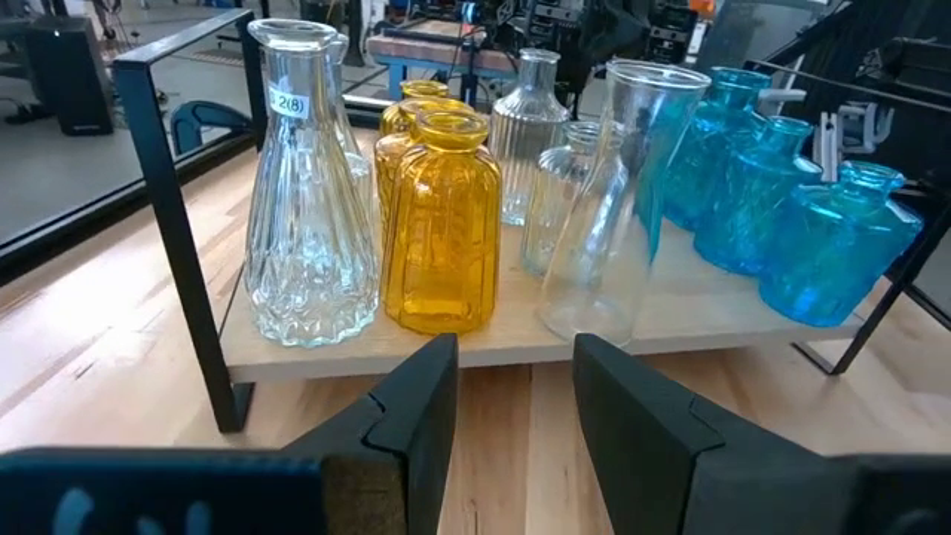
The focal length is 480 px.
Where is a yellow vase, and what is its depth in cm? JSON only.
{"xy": [440, 257], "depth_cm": 24.8}
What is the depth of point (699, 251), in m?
0.383
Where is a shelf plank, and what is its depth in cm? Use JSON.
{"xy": [705, 312], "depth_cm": 31.3}
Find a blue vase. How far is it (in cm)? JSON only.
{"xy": [850, 231], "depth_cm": 28.4}
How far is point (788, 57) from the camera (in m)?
0.649
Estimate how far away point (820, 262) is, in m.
0.299
